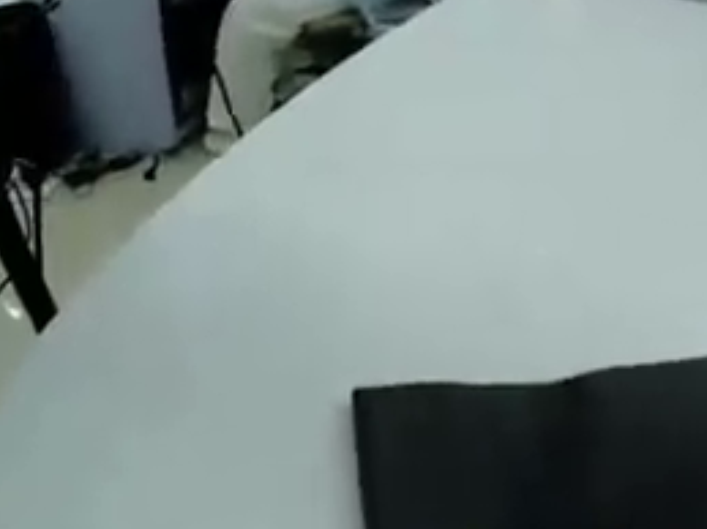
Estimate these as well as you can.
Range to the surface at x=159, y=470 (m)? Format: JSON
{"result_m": 0.193}
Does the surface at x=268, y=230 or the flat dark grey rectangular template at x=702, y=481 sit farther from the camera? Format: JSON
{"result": "surface at x=268, y=230"}
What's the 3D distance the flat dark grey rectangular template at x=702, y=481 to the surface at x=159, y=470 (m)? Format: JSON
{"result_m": 0.190}
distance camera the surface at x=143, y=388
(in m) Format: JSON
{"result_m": 0.223}
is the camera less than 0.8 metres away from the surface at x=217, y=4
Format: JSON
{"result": false}
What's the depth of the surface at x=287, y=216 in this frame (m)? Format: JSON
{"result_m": 0.306}
